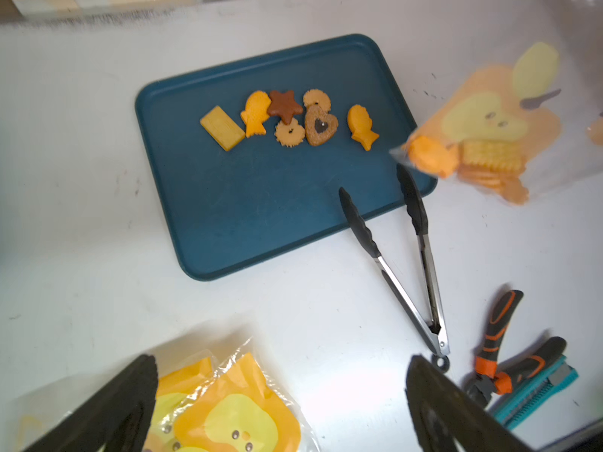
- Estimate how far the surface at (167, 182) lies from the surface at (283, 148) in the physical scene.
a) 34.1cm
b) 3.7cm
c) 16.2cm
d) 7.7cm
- c
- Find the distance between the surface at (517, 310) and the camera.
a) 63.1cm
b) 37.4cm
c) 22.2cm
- b
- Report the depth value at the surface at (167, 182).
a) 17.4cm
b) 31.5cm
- b
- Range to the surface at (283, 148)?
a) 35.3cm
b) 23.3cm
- a
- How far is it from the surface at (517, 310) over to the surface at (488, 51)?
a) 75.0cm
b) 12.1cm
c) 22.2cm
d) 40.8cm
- d
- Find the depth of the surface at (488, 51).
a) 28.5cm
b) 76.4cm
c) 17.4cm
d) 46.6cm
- d
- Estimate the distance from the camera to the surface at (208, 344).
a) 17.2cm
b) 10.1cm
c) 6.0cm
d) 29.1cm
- d
